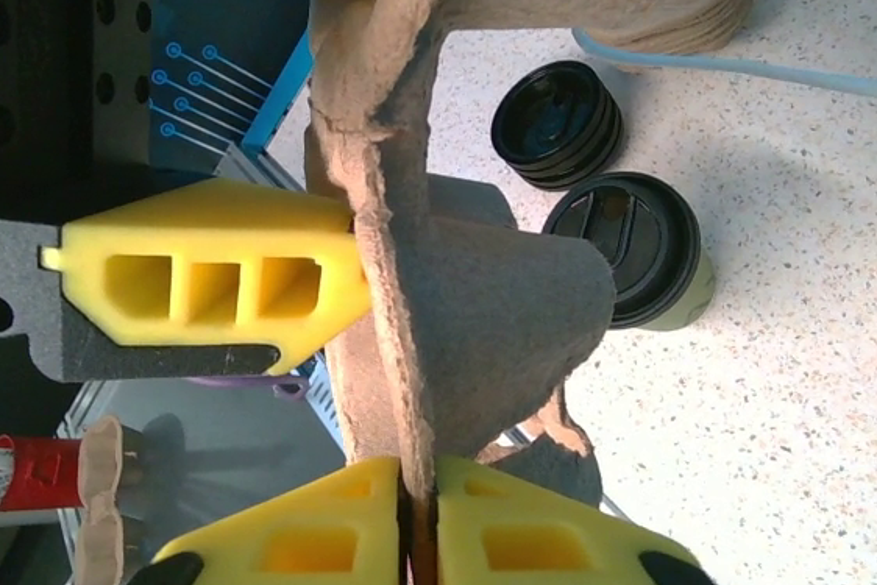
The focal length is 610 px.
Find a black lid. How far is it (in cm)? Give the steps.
Position in the image: (640, 222)
Edge pixels: (587, 179), (675, 300)
Apparent span = √((675 - 587)² + (300 - 179)²) = 150 px
Real span ≈ 8.0 cm
Depth = focal length · real span / apparent span = 610 · 8.0 / 150 = 32.5 cm
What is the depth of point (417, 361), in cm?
7.5
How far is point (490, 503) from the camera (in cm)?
7.3
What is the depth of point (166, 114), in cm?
75.3
